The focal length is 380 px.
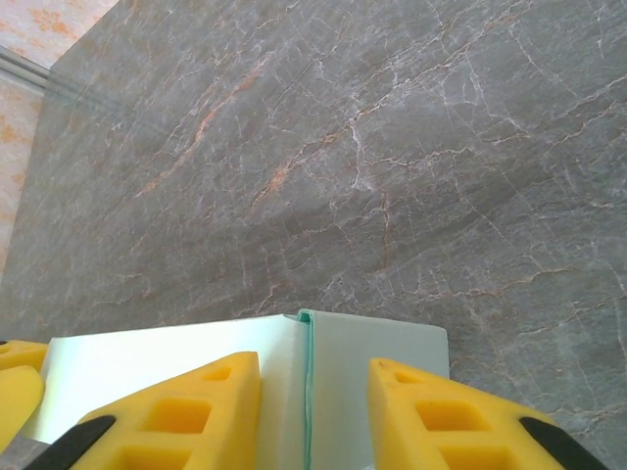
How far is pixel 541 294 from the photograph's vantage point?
0.143 metres

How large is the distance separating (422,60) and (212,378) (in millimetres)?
180

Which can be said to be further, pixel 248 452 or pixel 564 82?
pixel 564 82

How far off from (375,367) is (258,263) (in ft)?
0.509

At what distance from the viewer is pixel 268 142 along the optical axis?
0.247 metres

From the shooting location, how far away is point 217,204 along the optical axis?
0.869ft

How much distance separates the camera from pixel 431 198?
17.6cm

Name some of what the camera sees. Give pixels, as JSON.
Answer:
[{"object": "box", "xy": [377, 353]}]

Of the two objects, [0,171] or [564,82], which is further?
[0,171]

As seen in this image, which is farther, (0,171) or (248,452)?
(0,171)

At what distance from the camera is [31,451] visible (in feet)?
1.135

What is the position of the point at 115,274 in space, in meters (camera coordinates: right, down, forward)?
(-0.174, 0.037, 0.328)

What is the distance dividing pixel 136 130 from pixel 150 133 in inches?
1.10

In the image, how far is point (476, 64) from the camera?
17.6cm

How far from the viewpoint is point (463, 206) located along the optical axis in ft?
0.546

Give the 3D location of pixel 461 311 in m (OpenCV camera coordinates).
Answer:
(0.060, 0.033, 0.158)

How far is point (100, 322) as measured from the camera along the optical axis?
32.6cm
